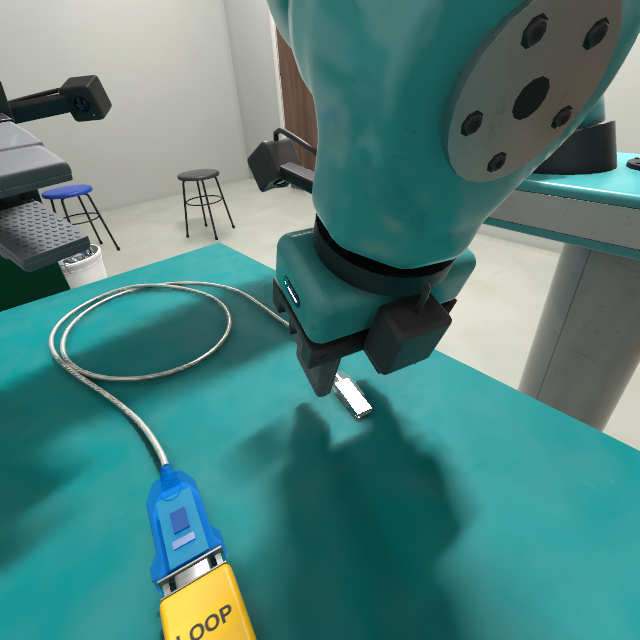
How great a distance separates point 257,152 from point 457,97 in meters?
0.160

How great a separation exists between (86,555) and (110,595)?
0.094ft

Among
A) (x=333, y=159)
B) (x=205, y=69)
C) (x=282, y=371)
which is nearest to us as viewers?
(x=333, y=159)

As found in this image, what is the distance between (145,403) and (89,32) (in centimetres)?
406.2

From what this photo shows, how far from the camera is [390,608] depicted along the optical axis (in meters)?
0.170

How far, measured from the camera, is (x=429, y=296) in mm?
184

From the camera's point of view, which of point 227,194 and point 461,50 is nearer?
point 461,50

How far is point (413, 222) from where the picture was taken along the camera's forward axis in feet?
0.422

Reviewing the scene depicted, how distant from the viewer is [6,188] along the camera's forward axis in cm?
18.0

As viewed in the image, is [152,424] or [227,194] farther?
[227,194]

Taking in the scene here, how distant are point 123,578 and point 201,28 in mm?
4581

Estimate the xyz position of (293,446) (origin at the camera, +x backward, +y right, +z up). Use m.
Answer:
(-0.249, -0.018, -0.085)

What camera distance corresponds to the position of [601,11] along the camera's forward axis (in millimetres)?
88

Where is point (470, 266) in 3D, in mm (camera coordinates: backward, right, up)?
(-190, 77, 27)

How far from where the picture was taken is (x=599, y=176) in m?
0.534

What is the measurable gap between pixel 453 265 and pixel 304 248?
75 mm

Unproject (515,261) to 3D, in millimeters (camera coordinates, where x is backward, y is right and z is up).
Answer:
(-2189, 1151, 344)

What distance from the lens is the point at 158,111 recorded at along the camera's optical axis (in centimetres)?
358.4

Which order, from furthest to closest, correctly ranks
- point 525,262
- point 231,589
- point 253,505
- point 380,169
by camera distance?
point 525,262
point 253,505
point 231,589
point 380,169

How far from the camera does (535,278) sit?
2.001 meters

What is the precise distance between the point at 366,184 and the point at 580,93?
6.4 centimetres

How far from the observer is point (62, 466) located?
0.245 metres

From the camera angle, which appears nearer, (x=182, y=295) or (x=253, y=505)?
(x=253, y=505)
